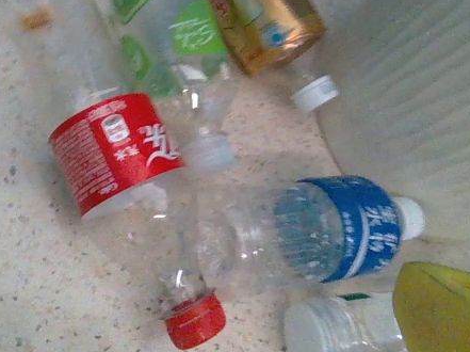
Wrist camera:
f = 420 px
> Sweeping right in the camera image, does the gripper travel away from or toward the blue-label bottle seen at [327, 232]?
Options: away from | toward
toward
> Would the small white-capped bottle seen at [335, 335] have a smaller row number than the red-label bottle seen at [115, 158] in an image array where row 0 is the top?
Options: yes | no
no
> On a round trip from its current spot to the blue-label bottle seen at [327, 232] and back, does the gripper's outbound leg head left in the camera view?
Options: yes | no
no
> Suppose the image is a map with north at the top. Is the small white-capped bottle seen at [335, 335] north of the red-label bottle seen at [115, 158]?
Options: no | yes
no
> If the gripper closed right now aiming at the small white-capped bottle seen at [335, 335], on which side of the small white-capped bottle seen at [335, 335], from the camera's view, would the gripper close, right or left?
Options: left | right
left
